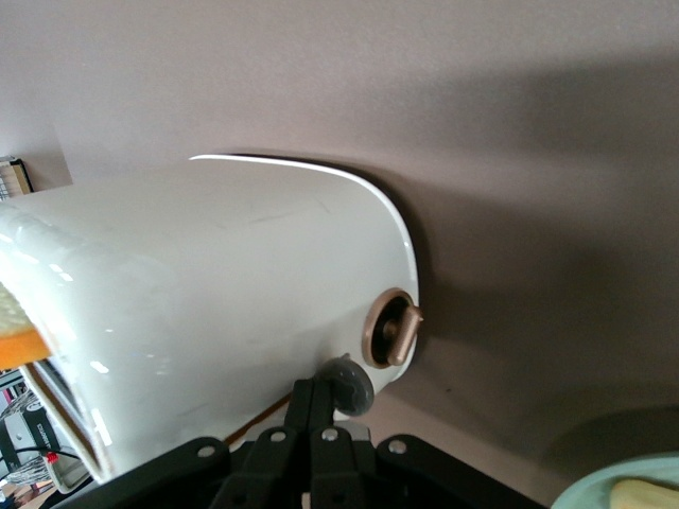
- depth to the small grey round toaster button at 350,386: 6.0 in.
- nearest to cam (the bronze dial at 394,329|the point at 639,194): The point at 639,194.
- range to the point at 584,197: 6.4 in.
